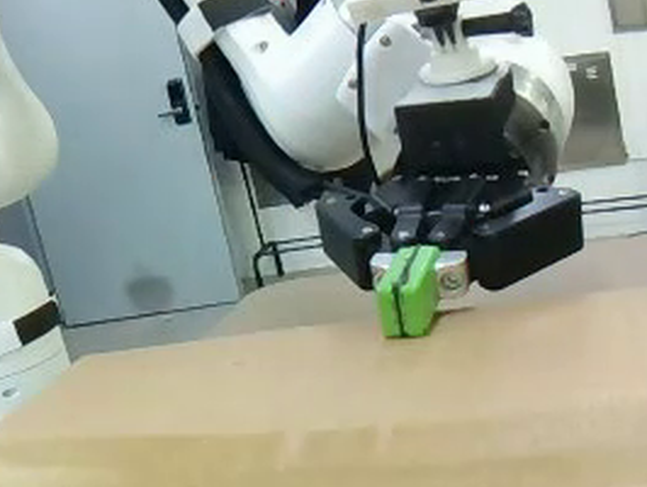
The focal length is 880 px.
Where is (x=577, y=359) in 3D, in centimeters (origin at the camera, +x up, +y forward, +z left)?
(-3.6, 27.8, -8.4)

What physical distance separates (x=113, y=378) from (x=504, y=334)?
15.5 centimetres

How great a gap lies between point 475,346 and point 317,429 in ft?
0.256

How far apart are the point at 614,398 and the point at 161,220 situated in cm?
382.1

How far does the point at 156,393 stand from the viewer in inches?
12.11

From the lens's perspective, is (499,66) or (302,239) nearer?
(499,66)

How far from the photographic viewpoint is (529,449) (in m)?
0.224

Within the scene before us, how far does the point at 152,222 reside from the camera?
3.988m

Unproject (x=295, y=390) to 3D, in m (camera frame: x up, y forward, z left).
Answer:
(-0.050, 0.296, 0.009)

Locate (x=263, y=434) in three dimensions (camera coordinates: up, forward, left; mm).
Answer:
(-56, 250, 17)

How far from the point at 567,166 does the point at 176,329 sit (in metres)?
1.901

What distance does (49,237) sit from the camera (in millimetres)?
4101

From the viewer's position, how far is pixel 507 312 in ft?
1.111

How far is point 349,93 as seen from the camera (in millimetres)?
530

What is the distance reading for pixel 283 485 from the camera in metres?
0.213

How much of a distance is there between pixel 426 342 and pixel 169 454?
0.385ft

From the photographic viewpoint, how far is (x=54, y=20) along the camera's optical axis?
382.1 cm

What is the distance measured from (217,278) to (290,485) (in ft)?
12.521

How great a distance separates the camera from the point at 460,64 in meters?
0.422
